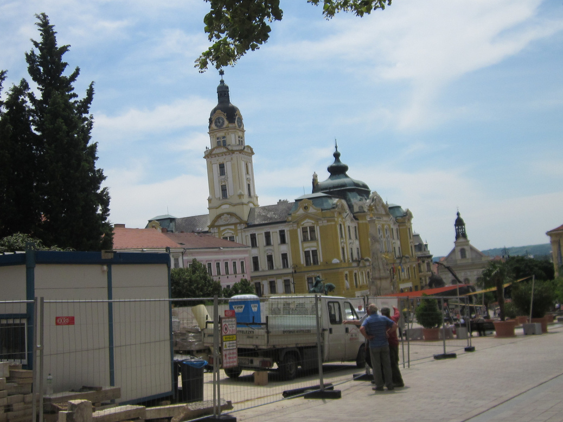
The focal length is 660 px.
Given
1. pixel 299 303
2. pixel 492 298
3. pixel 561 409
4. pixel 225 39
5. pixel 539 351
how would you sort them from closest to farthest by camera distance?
pixel 225 39 < pixel 561 409 < pixel 299 303 < pixel 539 351 < pixel 492 298

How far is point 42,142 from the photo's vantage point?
29862 millimetres

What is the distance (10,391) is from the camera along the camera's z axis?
8.41 meters

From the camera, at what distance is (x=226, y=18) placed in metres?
7.03

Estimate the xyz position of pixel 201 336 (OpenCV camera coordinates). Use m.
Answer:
(-2.63, 4.11, 21.56)

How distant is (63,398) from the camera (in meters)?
9.21

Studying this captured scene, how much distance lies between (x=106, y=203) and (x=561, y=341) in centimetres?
2031

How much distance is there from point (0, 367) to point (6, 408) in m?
0.53

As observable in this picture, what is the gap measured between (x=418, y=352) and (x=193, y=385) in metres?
14.8

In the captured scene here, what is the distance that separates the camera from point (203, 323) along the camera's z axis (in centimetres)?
2619

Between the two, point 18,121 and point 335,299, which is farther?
point 18,121

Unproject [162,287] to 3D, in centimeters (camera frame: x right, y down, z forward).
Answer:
(-234, 151, 1295)

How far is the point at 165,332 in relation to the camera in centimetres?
1213

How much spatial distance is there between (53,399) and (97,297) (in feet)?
8.76

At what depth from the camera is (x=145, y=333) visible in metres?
11.7

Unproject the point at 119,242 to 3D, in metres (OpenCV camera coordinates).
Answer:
(-15.76, 3.12, 63.46)

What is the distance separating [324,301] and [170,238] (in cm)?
5528

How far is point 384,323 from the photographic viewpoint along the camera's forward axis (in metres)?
13.5

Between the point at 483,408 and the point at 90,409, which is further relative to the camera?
the point at 483,408

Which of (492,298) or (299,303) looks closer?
(299,303)

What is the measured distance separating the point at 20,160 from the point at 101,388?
2162 cm

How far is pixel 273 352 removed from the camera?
15985mm

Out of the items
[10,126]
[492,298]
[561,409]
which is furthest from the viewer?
[492,298]
